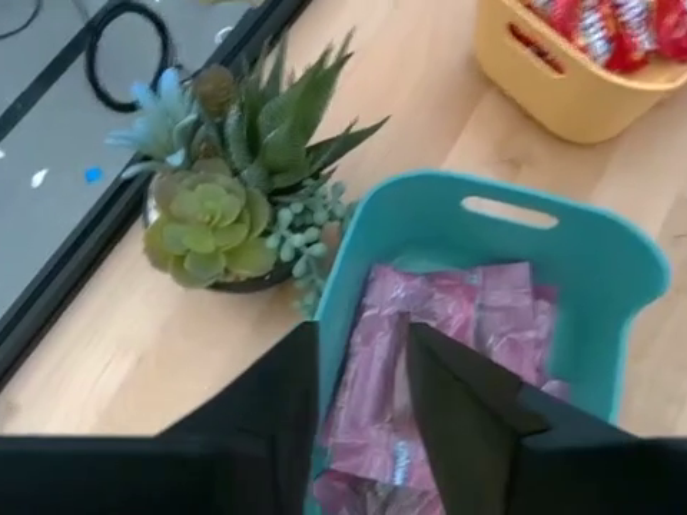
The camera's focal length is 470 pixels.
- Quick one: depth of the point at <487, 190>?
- 23.0 centimeters
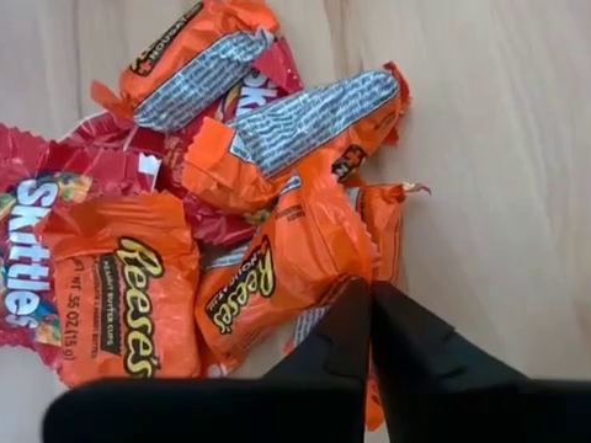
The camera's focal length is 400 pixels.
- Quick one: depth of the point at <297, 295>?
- 10.7 centimeters
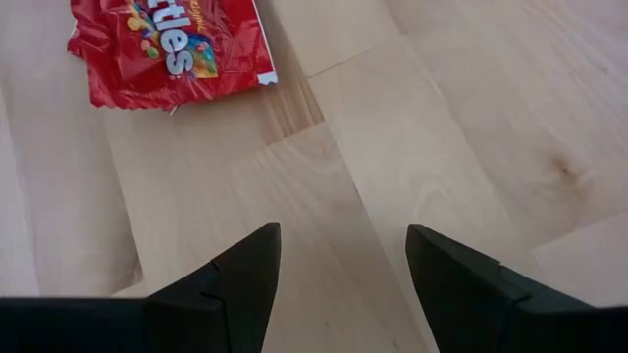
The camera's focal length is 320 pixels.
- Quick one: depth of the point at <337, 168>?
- 12.9 centimeters
